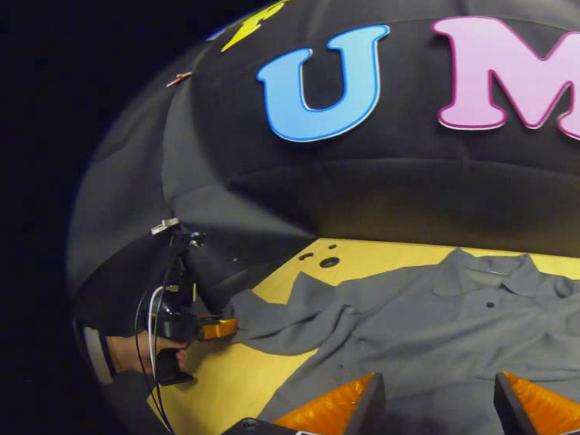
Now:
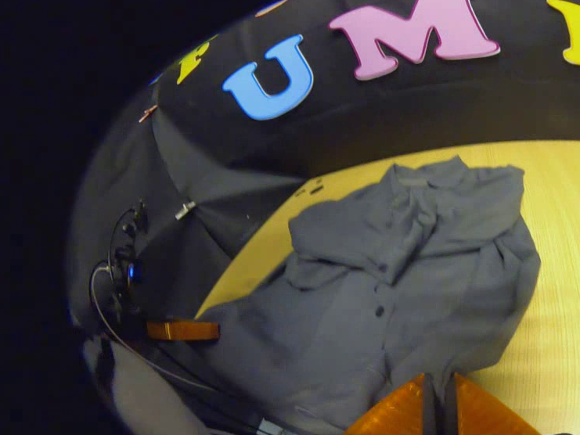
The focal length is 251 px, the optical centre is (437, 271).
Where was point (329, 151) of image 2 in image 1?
[358, 212]
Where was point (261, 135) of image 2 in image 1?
[278, 160]
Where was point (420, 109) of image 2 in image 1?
[501, 196]
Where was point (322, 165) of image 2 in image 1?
[341, 226]
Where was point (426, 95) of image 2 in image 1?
[517, 180]
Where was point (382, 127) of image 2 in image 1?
[441, 204]
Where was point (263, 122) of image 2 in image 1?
[286, 143]
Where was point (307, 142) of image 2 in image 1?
[333, 191]
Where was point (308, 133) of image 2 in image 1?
[338, 179]
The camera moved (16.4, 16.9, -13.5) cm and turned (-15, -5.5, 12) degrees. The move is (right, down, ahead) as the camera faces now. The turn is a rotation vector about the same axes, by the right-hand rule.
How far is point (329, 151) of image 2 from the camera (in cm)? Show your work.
In image 1: (358, 212)
Lens distortion: too large to triangulate
Estimated depth ≈ 66.6 cm
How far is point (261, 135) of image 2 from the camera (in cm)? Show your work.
In image 1: (278, 160)
Lens distortion: too large to triangulate
Estimated depth ≈ 55.0 cm
